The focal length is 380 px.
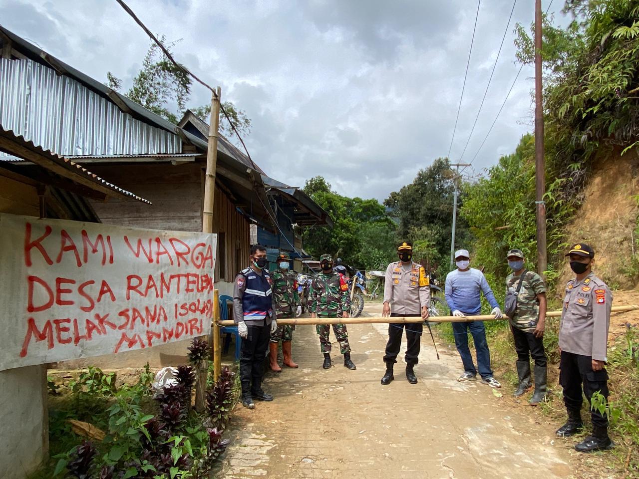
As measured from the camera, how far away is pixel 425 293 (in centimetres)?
525

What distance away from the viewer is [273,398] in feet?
16.0

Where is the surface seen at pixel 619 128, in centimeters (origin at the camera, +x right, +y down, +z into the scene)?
(472, -174, 604)

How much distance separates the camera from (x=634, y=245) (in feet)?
18.0

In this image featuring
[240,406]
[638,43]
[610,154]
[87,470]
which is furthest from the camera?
[610,154]

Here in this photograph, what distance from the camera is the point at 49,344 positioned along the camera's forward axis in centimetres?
281

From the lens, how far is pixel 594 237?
20.2 ft

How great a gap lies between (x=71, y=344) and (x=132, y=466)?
1028 mm

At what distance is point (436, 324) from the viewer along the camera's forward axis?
414 inches

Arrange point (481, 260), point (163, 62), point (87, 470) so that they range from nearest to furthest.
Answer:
point (87, 470) < point (481, 260) < point (163, 62)

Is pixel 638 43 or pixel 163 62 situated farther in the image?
pixel 163 62

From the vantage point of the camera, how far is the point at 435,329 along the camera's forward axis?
10.0m

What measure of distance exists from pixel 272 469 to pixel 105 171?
214 inches

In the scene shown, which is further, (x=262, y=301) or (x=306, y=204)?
(x=306, y=204)

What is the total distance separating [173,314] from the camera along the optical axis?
3.81 m

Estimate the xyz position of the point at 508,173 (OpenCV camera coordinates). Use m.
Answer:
(4.06, -1.41, 8.25)

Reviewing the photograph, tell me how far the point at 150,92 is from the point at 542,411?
20.3 meters

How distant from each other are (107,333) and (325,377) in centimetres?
345

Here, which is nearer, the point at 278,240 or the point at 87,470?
the point at 87,470

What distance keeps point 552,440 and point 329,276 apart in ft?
12.0

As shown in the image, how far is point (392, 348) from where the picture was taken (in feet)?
17.6

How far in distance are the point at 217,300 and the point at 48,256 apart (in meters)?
1.84

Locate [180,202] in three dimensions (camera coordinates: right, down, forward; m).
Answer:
(-2.26, -0.61, 6.25)
